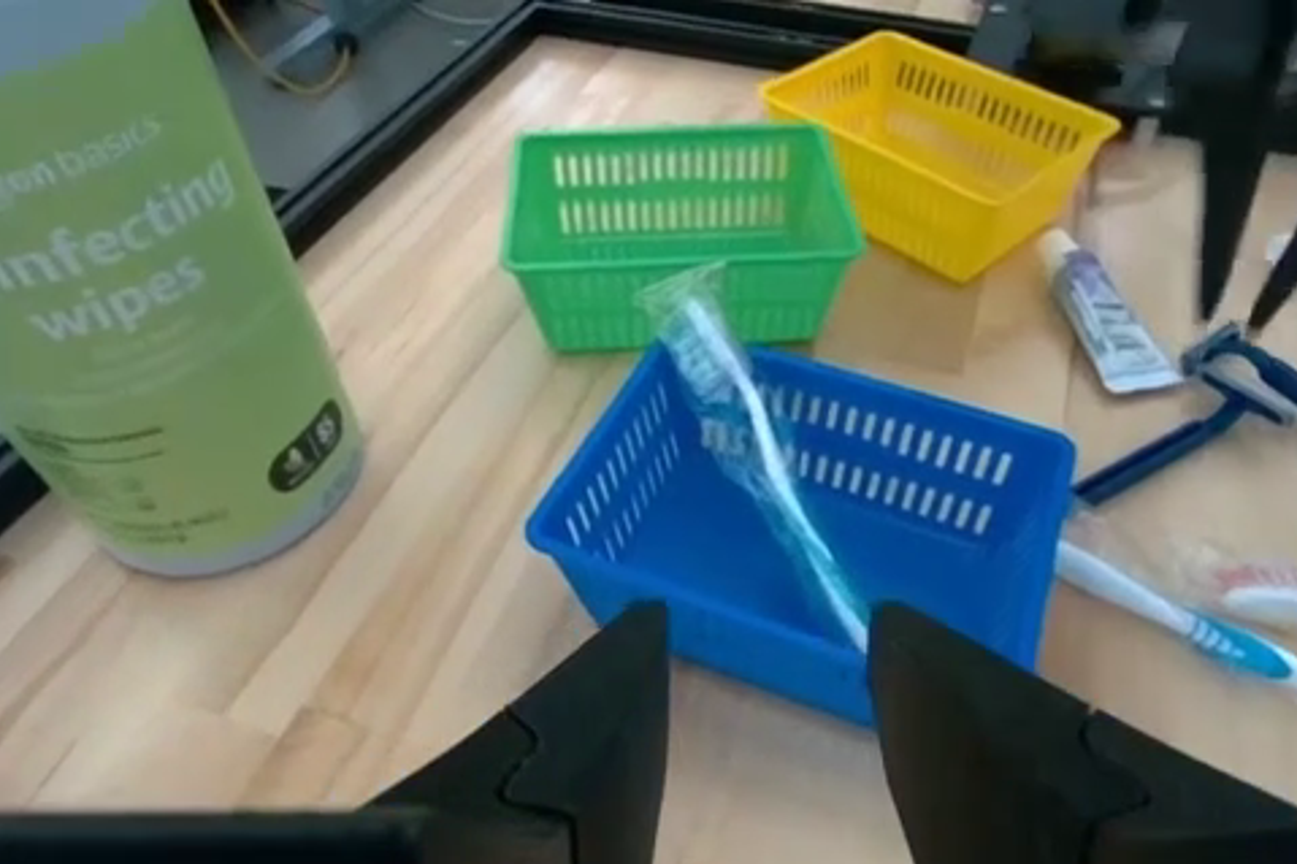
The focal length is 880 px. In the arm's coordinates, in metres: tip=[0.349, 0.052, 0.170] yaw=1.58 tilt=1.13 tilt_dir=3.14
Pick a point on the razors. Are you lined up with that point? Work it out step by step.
Razors: pixel (1257, 407)
Where the gripper would land if lowered vertically: below the picture
Error right in the picture ≈ 0.238 m
Error up in the picture ≈ 0.232 m
Picture right, in the arm's axes = (cos(yaw), sin(yaw)) = (cos(1.58), sin(1.58)) = (-0.009, 1.000)
Picture up, in the arm's axes = (-sin(yaw), cos(yaw)) = (-1.000, -0.009)
Move = error right × picture right + error up × picture up = 0.238 × (-0.009, 1.000) + 0.232 × (-1.000, -0.009) = (-0.234, 0.236) m
New position = tip + move = (0.349, 0.052) + (-0.234, 0.236) = (0.115, 0.288) m
Distance to move = √((-0.234)² + 0.236²) = 0.332 m
Lined up (within 0.02 m)? 0.332 ≥ 0.02, so no
